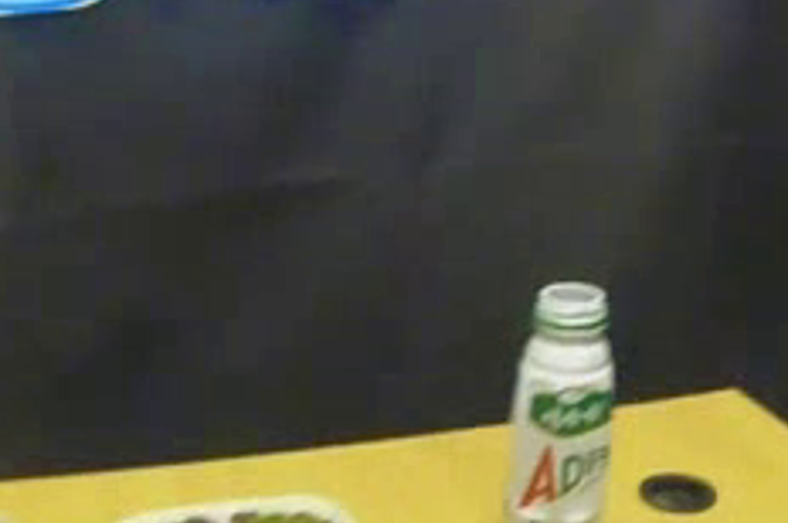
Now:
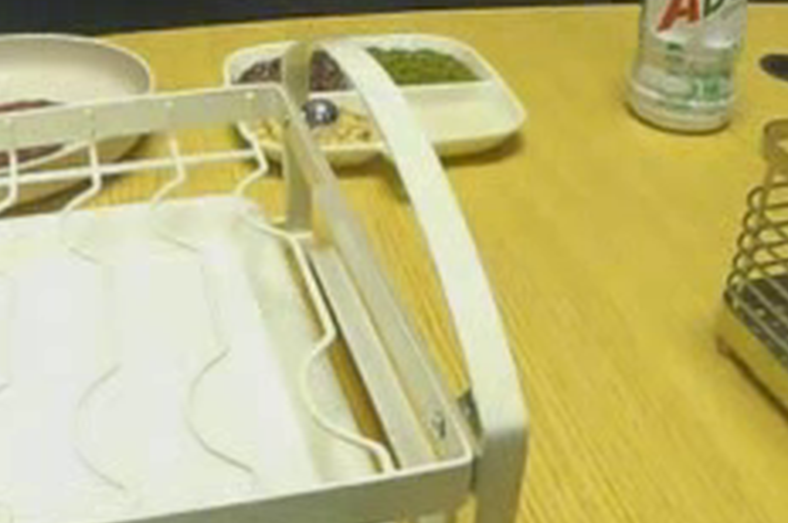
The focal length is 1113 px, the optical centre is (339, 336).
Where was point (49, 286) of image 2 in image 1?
out of view
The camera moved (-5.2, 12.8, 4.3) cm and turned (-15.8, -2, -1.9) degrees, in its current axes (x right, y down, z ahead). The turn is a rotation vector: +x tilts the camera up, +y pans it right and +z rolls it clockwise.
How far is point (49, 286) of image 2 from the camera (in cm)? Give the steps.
In image 1: out of view, so can't triangulate
Estimated depth ≈ 43.8 cm
